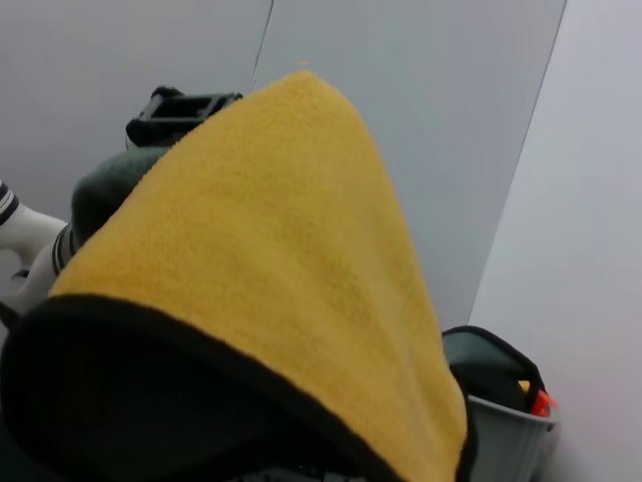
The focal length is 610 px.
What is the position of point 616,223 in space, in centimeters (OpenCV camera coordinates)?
(33.1, -2.2, 70.3)

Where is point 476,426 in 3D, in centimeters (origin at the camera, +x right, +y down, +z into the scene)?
(11.3, 13.8, 46.1)

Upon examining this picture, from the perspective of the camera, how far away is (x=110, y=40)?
698 millimetres

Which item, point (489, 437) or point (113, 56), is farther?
point (113, 56)

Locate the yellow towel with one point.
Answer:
(282,231)

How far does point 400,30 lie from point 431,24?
0.050 meters

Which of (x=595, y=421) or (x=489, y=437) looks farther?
(x=595, y=421)

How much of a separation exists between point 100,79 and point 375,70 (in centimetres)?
34.3

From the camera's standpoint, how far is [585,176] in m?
0.776

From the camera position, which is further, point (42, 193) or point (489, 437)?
point (42, 193)

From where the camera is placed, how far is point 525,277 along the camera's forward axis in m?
0.821

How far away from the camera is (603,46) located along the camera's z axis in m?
0.804

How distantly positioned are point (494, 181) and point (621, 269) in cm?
26.4

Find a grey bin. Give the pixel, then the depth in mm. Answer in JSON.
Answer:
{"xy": [507, 423], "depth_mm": 463}

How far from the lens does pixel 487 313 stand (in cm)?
86.8

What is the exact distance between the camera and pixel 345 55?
0.791 metres

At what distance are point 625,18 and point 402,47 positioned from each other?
281 mm

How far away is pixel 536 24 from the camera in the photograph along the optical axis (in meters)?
0.905

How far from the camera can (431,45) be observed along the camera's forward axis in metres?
0.836
